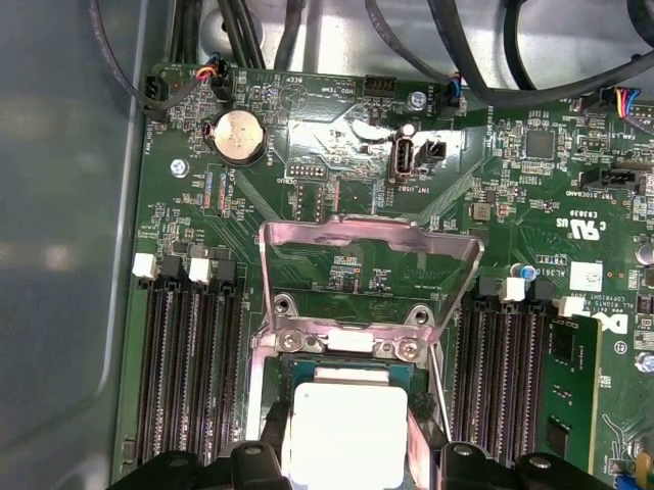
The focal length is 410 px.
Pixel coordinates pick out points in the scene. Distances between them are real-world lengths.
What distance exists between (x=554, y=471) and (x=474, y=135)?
0.405ft

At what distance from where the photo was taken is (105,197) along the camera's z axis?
0.479 ft

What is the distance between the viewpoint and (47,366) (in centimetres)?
12.1

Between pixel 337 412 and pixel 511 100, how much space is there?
136 millimetres

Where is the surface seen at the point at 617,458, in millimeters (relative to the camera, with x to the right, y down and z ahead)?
(118, 84, 162)

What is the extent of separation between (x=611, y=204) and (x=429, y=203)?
0.075m

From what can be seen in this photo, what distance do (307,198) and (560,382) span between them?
0.387 ft

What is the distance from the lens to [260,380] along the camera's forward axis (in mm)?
161

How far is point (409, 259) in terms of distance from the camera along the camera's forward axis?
165mm

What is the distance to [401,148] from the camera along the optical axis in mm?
155

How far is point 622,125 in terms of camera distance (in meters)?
0.166

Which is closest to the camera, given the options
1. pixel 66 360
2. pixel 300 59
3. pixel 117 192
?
pixel 66 360

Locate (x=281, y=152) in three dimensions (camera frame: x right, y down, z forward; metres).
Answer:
(-0.018, -0.040, 0.166)

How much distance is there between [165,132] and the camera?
0.544 feet

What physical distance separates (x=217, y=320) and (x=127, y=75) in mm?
100

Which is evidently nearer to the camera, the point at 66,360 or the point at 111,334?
the point at 66,360

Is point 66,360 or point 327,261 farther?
point 327,261

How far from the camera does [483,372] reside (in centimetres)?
16.0

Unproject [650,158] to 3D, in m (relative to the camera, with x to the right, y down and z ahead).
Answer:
(0.134, -0.038, 0.165)

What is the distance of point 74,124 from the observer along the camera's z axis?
124 millimetres

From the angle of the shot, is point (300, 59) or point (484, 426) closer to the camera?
point (484, 426)

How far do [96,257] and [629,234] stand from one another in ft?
0.682

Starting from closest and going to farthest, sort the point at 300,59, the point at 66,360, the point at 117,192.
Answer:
the point at 66,360 → the point at 117,192 → the point at 300,59
